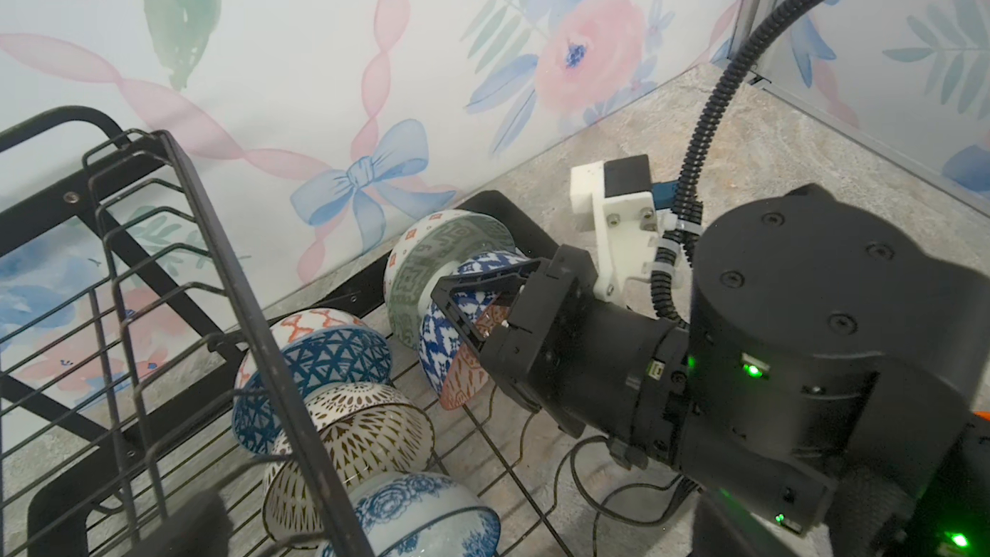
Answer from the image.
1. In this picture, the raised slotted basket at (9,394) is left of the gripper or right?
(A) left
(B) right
A
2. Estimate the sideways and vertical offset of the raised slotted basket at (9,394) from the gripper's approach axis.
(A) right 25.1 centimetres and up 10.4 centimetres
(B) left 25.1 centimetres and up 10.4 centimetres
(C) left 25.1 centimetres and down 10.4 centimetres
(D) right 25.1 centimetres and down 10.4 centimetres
C
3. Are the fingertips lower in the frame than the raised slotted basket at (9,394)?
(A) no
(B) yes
B
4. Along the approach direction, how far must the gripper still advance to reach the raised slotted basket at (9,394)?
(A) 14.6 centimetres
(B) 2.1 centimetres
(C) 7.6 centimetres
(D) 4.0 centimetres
A
